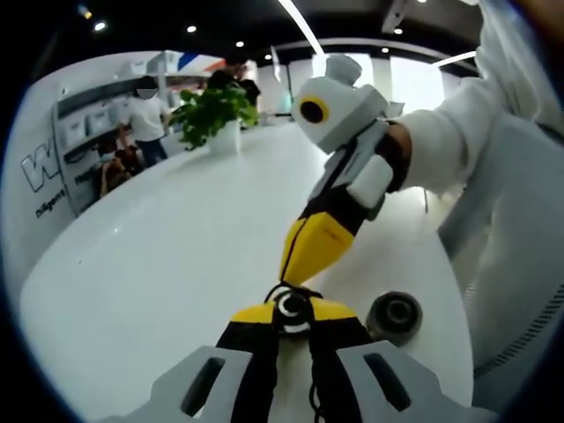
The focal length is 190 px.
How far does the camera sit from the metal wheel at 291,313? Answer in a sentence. Its depth is about 11.8 centimeters.
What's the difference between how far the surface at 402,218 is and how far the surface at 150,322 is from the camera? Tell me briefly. Roughly 9.8 centimeters farther from the camera.
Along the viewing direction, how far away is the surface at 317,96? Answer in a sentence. I'd estimate 12.9 centimeters.
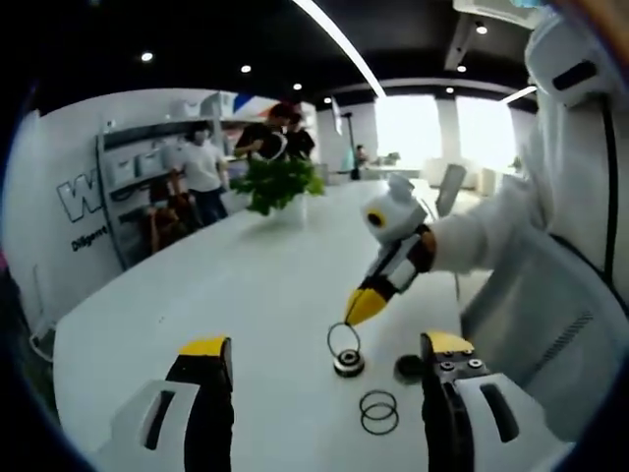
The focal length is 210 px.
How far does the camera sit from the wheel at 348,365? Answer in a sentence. Its depth is about 23.5 centimeters.
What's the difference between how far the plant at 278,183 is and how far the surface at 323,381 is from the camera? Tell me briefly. Roughly 52.2 centimeters farther from the camera.
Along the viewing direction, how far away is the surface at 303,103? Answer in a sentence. I'd estimate 383.4 centimeters.
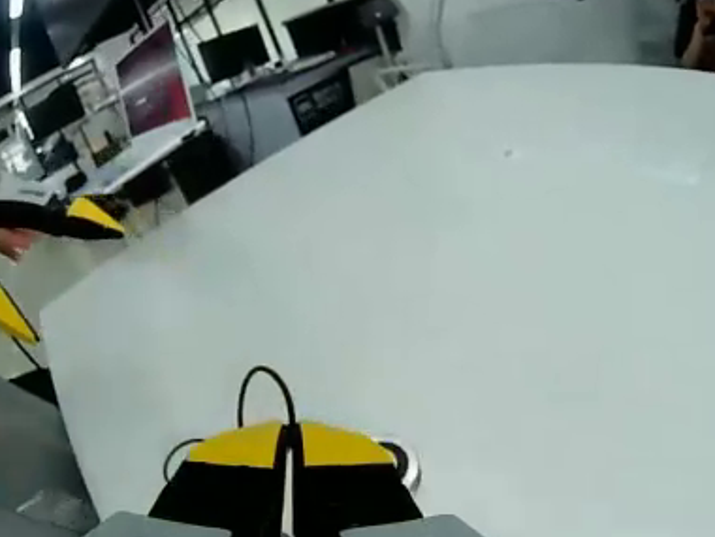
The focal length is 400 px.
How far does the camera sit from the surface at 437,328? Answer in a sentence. Its depth is about 29.2 centimeters.
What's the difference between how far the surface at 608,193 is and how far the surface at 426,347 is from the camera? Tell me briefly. Roughly 8.0 centimeters farther from the camera.
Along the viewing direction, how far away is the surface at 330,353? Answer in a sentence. I'd estimate 29.9 centimeters.
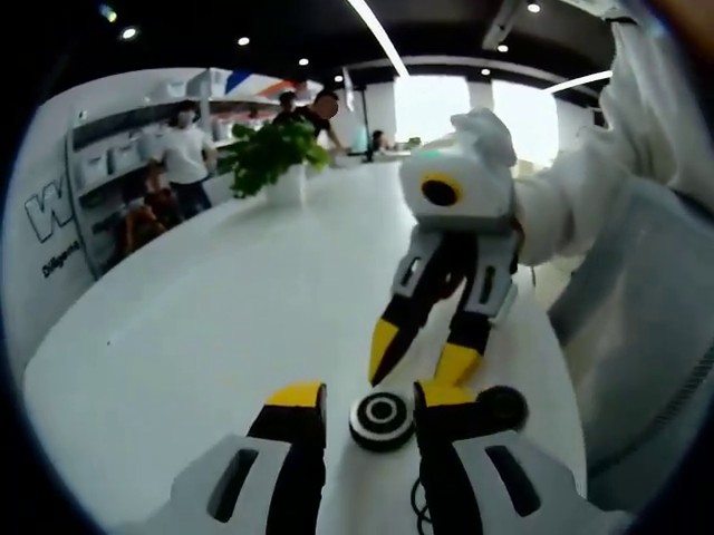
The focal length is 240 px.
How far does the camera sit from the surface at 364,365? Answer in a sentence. Its depth is about 18.7 centimeters.
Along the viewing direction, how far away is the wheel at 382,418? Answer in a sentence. I'd estimate 12.6 centimeters.
